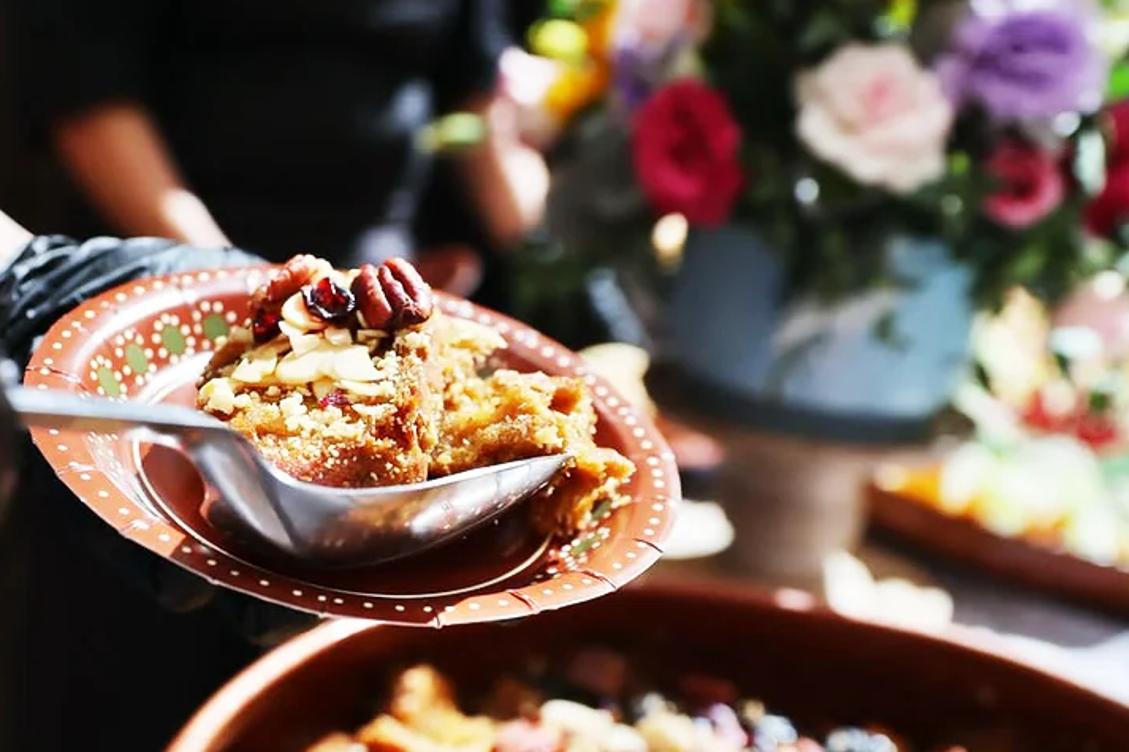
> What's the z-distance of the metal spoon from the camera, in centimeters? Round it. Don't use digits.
forty-one centimetres
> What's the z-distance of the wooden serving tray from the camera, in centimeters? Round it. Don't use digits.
eighty-four centimetres
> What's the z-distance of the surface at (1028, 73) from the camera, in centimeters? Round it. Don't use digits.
sixty-eight centimetres
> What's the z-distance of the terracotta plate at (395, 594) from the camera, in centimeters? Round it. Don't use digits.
forty-three centimetres
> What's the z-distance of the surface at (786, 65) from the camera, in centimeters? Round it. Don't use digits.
seventy-two centimetres
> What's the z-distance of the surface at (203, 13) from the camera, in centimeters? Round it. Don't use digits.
eighty-eight centimetres
